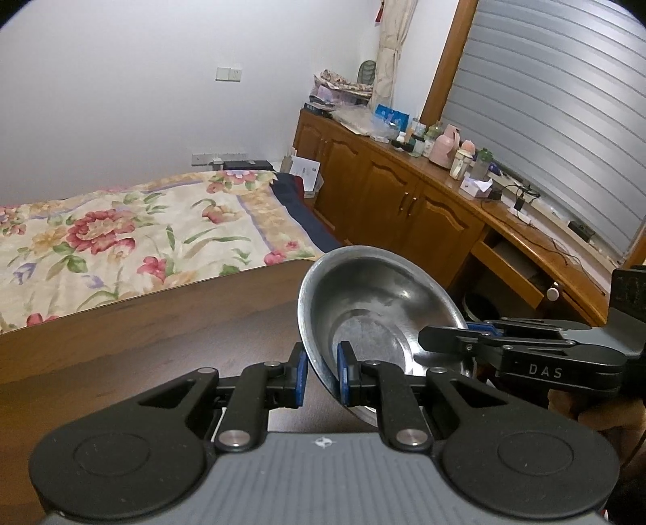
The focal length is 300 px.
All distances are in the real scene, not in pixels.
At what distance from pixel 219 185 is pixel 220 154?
2.918ft

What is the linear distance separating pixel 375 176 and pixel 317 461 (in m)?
1.603

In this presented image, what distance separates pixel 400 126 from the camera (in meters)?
1.641

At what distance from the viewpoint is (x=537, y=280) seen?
1.022 m

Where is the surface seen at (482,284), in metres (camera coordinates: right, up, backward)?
(0.849, -0.015, -1.492)

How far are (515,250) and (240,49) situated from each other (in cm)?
189.7

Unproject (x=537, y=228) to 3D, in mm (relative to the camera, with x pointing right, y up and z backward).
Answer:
(1047, 264, -1213)

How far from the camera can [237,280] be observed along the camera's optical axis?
405mm

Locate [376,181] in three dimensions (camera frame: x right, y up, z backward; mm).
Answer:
(268, 530, -1520)

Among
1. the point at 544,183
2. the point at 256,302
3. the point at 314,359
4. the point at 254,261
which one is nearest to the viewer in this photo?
the point at 314,359

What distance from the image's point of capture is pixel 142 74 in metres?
1.175

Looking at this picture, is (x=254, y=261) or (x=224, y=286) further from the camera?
(x=254, y=261)

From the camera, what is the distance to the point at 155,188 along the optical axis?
41.38 inches

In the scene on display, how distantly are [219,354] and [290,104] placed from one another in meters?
2.047

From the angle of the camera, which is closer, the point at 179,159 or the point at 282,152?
the point at 179,159

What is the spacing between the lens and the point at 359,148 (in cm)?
156.4

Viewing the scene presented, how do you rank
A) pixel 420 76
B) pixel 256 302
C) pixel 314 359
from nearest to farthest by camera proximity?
pixel 314 359
pixel 256 302
pixel 420 76

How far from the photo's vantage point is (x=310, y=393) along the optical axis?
30.7 centimetres

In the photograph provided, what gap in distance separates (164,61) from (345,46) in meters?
1.263

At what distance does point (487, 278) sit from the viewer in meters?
1.461

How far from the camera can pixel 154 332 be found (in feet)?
0.998

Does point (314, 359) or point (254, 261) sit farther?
point (254, 261)

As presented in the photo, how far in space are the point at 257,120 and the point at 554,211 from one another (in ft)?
6.226
